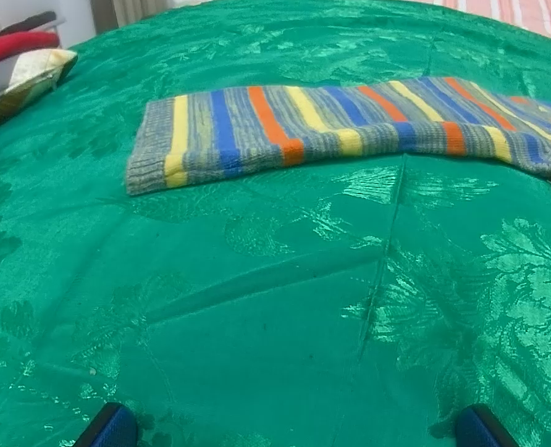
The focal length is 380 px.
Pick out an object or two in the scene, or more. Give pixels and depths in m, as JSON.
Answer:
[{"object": "green bedspread", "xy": [268, 292], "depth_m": 0.116}]

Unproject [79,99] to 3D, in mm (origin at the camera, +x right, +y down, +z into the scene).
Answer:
(-186, -127, 321)

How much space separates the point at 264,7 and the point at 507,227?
702mm

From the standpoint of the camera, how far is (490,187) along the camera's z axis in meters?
0.157

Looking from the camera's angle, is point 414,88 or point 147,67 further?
point 147,67

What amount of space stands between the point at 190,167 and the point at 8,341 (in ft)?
0.343

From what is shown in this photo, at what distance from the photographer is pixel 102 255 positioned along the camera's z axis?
0.137m

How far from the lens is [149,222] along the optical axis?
15.0 cm

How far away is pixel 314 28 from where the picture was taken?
43.6cm

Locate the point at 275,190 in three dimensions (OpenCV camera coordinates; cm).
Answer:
(0.0, -1.4, 16.0)

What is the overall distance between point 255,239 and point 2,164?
231 millimetres

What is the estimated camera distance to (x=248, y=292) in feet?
0.384

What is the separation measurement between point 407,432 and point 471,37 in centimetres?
60.6

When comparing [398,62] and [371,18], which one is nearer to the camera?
[398,62]

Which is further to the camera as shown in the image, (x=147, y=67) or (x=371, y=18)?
(x=371, y=18)

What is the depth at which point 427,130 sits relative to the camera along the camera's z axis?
179 millimetres

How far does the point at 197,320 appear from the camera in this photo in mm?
110

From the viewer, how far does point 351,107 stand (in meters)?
0.212
